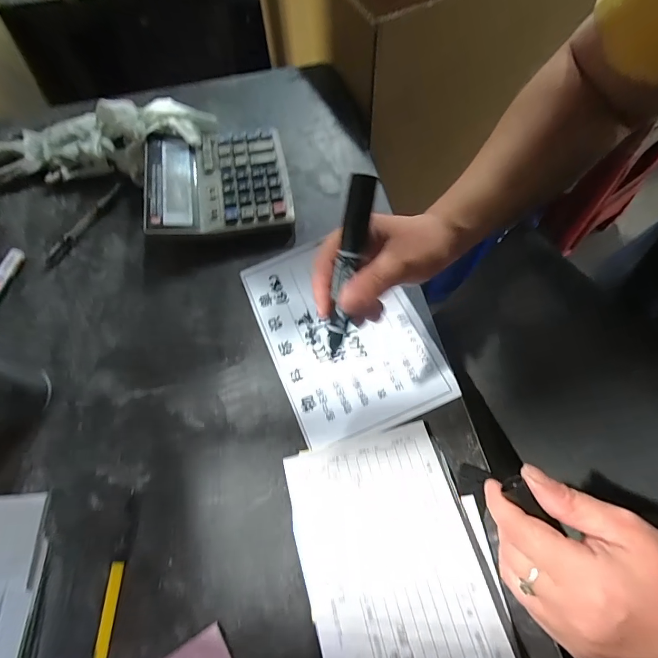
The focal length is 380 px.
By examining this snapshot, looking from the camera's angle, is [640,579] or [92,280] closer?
[640,579]

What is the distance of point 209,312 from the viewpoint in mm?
399

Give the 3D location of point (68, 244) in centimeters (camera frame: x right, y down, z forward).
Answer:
(-30.5, -9.8, 44.2)

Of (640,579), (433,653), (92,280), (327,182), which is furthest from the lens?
(327,182)

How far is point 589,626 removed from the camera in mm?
187

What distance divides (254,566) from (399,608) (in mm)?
115

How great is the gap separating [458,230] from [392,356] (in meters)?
0.140

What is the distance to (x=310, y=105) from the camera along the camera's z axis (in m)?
0.529

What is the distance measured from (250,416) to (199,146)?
13.62 inches

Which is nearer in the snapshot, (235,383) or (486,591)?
(486,591)

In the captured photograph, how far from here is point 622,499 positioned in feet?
1.018

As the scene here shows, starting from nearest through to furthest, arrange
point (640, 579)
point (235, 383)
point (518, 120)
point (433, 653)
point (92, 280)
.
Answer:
1. point (640, 579)
2. point (433, 653)
3. point (518, 120)
4. point (235, 383)
5. point (92, 280)

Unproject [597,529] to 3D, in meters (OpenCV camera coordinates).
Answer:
(0.147, 0.110, 0.206)

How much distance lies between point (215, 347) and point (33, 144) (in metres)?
0.403

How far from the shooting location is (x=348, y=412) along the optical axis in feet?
1.148

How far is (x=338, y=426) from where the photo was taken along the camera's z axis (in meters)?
0.345

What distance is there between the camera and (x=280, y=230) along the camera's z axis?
0.427 m

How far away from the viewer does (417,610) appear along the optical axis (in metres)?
0.276

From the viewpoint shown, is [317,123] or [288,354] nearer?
[288,354]

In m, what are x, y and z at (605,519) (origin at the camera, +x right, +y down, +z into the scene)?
(0.151, 0.104, 0.206)

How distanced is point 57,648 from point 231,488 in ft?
0.534

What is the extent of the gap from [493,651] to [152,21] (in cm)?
137.7

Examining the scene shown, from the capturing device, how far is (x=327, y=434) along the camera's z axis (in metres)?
0.341
